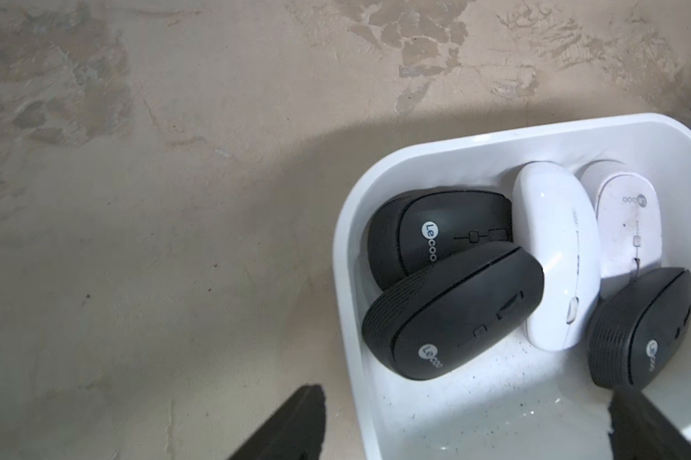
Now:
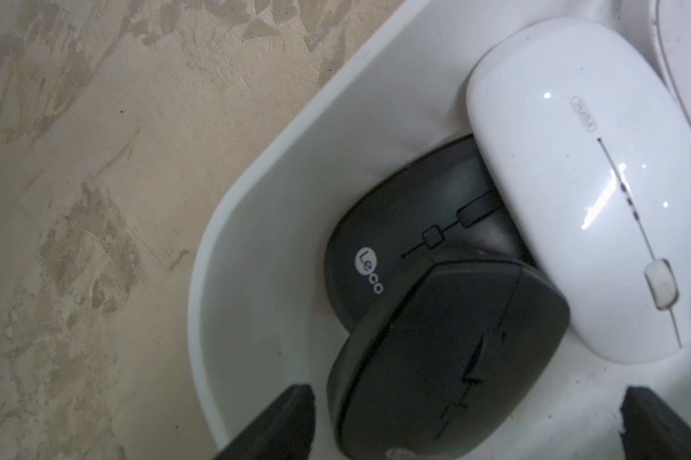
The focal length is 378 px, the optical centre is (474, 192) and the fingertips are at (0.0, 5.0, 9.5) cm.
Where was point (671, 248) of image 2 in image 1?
[581, 295]
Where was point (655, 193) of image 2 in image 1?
[585, 267]
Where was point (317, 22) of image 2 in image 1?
[413, 64]
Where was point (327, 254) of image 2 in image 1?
[400, 214]
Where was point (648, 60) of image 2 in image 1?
[593, 210]
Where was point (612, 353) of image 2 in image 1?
[539, 337]
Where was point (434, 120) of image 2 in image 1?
[484, 174]
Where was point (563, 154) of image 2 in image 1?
[563, 229]
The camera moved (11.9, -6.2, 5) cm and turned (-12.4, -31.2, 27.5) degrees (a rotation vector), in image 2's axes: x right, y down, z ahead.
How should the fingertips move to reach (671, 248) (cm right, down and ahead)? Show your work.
Match in image 1: (581, 295)
Lens distortion: small
Without the rotation = (581, 295) rotated by (12.4, 31.2, -27.5) degrees = (900, 89)
Shift in x = 900 - 671 = 229 px
Pixels from centre = 900 - 474 = 426 px
Depth = (focal length × move right - pixels from centre × move ahead) / shift = (378 × 11.9 - 426 × 5) / 229 = (4498.2 - 2130) / 229 = 2368.2 / 229 = 10.3 cm
Right of the camera = (x - centre x) × depth / focal length = (671 - 474) × 10.3 / 378 = 5.4 cm
Down from the camera = (y - centre y) × depth / focal length = (248 - 192) × 10.3 / 378 = 1.5 cm
From the fingertips = (right, down, depth) - fingertips = (5.4, 1.5, 10.3) - (0.0, 5.0, 9.5) = (5.4, -3.5, 0.8) cm
Would closing now pinch that exact spot? no
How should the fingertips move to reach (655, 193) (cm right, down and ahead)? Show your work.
Match in image 1: (585, 267)
Lens distortion: small
Without the rotation = (585, 267) rotated by (12.4, 31.2, -27.5) degrees = (891, 50)
Shift in x = 891 - 655 = 236 px
Pixels from centre = 891 - 474 = 417 px
Depth = (focal length × move right - pixels from centre × move ahead) / shift = (378 × 11.9 - 417 × 5) / 236 = (4498.2 - 2085) / 236 = 2413.2 / 236 = 10.2 cm
Right of the camera = (x - centre x) × depth / focal length = (655 - 474) × 10.2 / 378 = 4.9 cm
Down from the camera = (y - centre y) × depth / focal length = (193 - 192) × 10.2 / 378 = 0.0 cm
From the fingertips = (right, down, depth) - fingertips = (4.9, 0.0, 10.2) - (0.0, 5.0, 9.5) = (4.9, -5.0, 0.7) cm
Would closing now pinch that exact spot? no
